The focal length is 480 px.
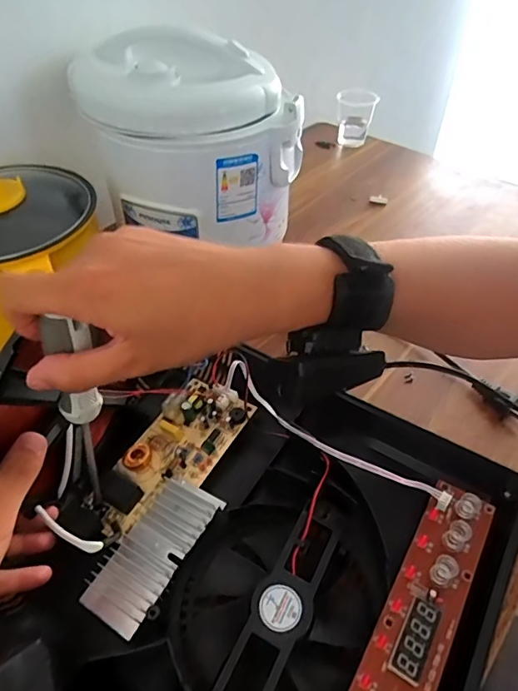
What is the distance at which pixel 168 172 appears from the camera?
0.45 meters

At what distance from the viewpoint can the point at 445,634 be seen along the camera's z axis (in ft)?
0.90

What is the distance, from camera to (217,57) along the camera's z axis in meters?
0.47

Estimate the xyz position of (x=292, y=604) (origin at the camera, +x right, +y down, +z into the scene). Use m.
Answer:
(0.020, 0.156, 0.287)

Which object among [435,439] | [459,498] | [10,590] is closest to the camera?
[10,590]

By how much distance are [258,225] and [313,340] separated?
0.28 metres

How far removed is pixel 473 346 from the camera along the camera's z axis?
0.32m

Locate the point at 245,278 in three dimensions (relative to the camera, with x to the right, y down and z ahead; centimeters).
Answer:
(-0.7, -3.3, 23.5)

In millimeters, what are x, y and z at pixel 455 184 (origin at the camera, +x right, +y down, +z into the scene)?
(305, -250, 739)

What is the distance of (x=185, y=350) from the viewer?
0.779 ft

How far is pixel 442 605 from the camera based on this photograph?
0.28 metres

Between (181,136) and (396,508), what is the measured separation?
14.38 inches

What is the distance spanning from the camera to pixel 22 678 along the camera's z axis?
220mm

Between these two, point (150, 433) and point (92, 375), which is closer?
point (92, 375)

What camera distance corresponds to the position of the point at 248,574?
0.31m

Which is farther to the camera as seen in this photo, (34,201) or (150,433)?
(34,201)

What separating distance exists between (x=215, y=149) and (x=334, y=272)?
251 millimetres

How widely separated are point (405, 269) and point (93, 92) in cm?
33.3

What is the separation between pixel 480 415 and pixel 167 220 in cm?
35.8

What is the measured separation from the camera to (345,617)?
296 mm

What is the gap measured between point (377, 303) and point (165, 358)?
0.12 m

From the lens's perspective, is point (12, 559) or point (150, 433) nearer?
point (12, 559)

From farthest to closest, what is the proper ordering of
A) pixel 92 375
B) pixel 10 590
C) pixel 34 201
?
pixel 34 201 → pixel 10 590 → pixel 92 375
